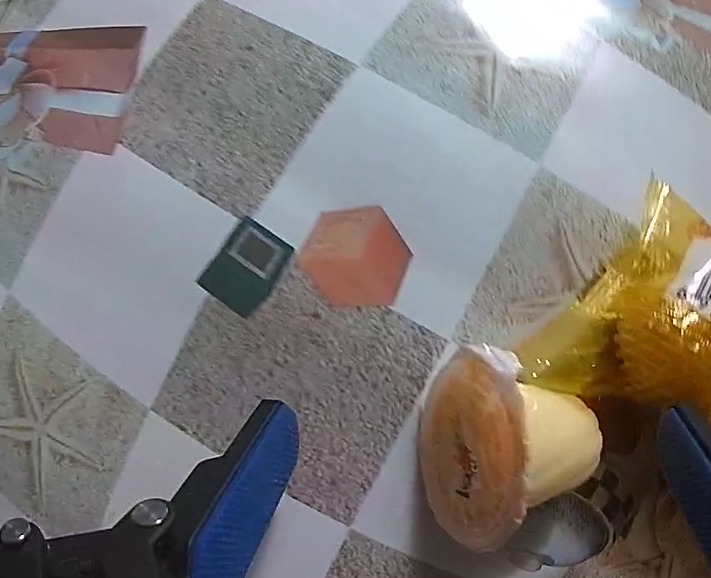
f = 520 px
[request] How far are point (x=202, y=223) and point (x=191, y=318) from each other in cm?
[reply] 2.8 centimeters
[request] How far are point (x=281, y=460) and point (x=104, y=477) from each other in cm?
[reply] 6.9 centimeters
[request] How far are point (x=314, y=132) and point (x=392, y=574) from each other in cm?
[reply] 13.3 centimeters
